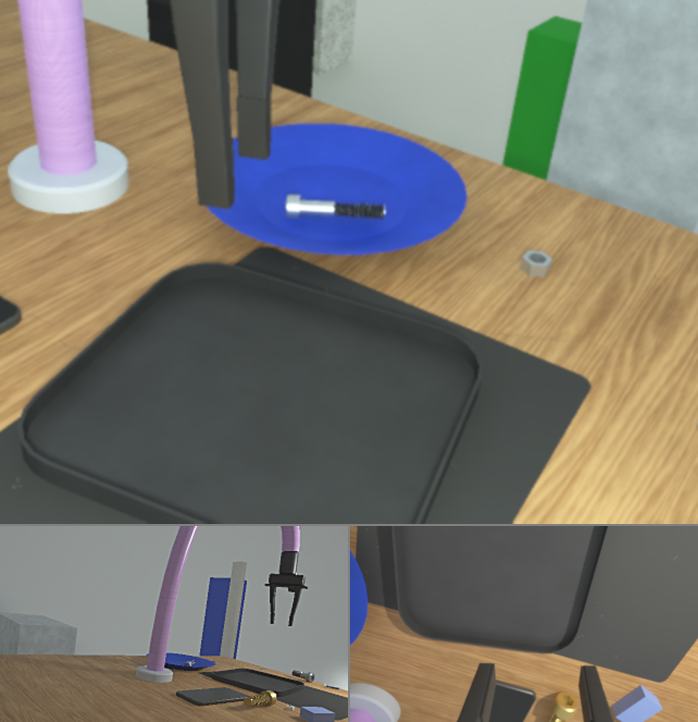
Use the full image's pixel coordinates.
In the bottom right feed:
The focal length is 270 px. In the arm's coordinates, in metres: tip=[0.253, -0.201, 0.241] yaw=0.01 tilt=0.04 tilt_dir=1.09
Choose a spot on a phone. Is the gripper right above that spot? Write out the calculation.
Phone: at (505, 719)
Spot straight below the gripper: (537, 558)
Error right in the picture ≈ -0.039 m
Error up in the picture ≈ -0.236 m
Picture right, in the arm's axes = (cos(yaw), sin(yaw)) = (cos(0.01), sin(0.01)) = (1.000, 0.010)
Picture up, in the arm's axes = (-sin(yaw), cos(yaw)) = (-0.010, 1.000)
Move = error right × picture right + error up × picture up = -0.039 × (1.000, 0.010) + (-0.236) × (-0.010, 1.000) = (-0.037, -0.236) m
Goal = tip + move = (0.253, -0.201) + (-0.037, -0.236) = (0.216, -0.437) m
Length of the move = √((-0.037)² + (-0.236)²) = 0.239 m
Lined up (within 0.02 m)? 0.239 ≥ 0.02, so no
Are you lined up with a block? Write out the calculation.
Block: at (636, 707)
Spot straight below the gripper: (537, 558)
Error right in the picture ≈ 0.133 m
Error up in the picture ≈ -0.194 m
Picture right, in the arm's axes = (cos(yaw), sin(yaw)) = (cos(0.01), sin(0.01)) = (1.000, 0.010)
Picture up, in the arm's axes = (-sin(yaw), cos(yaw)) = (-0.010, 1.000)
Move = error right × picture right + error up × picture up = 0.133 × (1.000, 0.010) + (-0.194) × (-0.010, 1.000) = (0.135, -0.193) m
Goal = tip + move = (0.253, -0.201) + (0.135, -0.193) = (0.388, -0.394) m
Length of the move = √(0.135² + (-0.193)²) = 0.236 m
Lined up (within 0.02 m)? 0.236 ≥ 0.02, so no
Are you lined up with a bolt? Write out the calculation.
Bolt: at (562, 713)
Spot straight below the gripper: (537, 558)
Error right in the picture ≈ 0.036 m
Error up in the picture ≈ -0.196 m
Picture right, in the arm's axes = (cos(yaw), sin(yaw)) = (cos(0.01), sin(0.01)) = (1.000, 0.010)
Picture up, in the arm's axes = (-sin(yaw), cos(yaw)) = (-0.010, 1.000)
Move = error right × picture right + error up × picture up = 0.036 × (1.000, 0.010) + (-0.196) × (-0.010, 1.000) = (0.038, -0.196) m
Goal = tip + move = (0.253, -0.201) + (0.038, -0.196) = (0.291, -0.397) m
Length of the move = √(0.038² + (-0.196)²) = 0.200 m
Lined up (within 0.02 m)? 0.200 ≥ 0.02, so no
